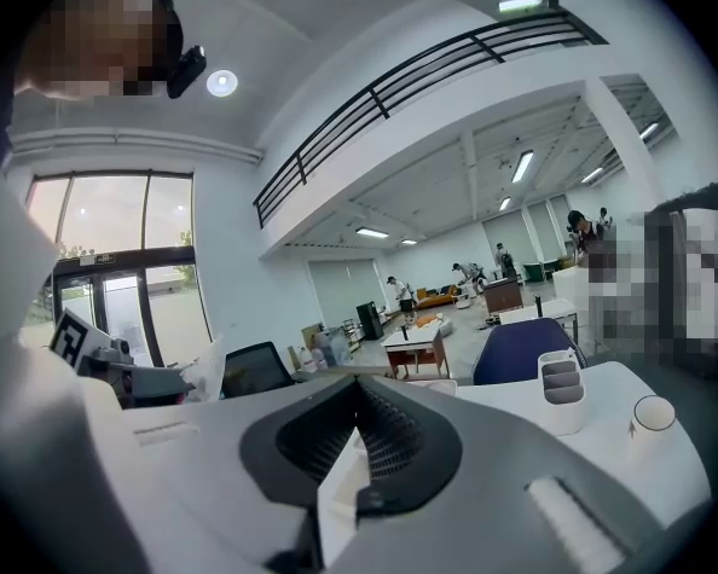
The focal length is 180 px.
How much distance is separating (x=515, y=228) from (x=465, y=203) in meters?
1.807

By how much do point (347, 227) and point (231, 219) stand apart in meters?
2.399

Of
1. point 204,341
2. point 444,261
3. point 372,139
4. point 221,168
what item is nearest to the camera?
point 372,139

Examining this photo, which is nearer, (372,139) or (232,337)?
(372,139)

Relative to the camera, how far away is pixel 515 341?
23.17 inches

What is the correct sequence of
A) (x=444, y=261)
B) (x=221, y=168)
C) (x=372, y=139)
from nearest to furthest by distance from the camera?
(x=372, y=139) < (x=221, y=168) < (x=444, y=261)

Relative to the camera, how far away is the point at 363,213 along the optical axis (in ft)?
9.805

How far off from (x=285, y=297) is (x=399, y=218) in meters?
3.113

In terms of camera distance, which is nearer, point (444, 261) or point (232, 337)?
point (232, 337)

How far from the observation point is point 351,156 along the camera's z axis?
183.3cm

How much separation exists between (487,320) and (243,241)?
16.357 feet

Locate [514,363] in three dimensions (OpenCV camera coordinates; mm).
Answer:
(594, 293, 545)

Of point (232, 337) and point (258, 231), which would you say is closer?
point (232, 337)

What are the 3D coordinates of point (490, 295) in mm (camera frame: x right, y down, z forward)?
(2768, 181, 3376)

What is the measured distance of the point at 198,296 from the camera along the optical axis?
2582 millimetres

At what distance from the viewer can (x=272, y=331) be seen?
318.6 cm

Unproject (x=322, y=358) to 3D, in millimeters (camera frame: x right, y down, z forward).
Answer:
(-716, 1389, 3383)

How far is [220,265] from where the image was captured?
2.744 m

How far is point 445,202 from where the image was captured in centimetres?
365.1

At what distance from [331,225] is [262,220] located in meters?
1.422

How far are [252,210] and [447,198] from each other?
419.7 centimetres

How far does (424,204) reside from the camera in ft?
11.875

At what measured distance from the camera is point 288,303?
3.591m
